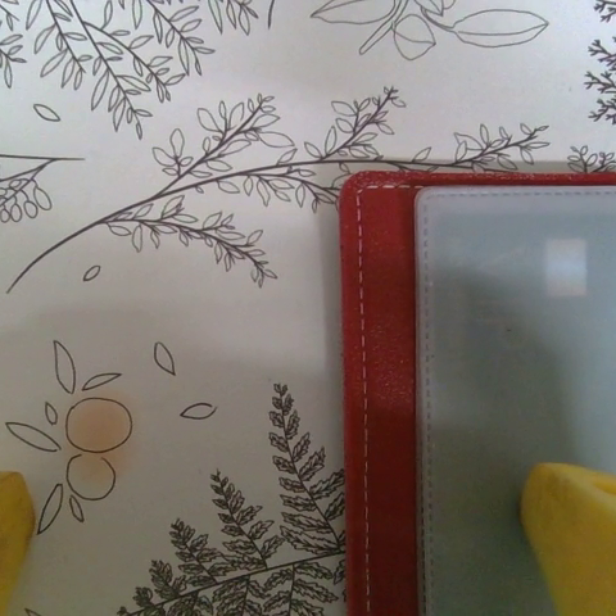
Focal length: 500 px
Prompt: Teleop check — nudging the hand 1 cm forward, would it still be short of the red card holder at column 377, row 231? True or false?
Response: true

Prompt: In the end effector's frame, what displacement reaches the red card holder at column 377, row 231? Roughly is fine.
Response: Move the gripper 0.02 m right, 0.04 m up and 0.02 m forward.

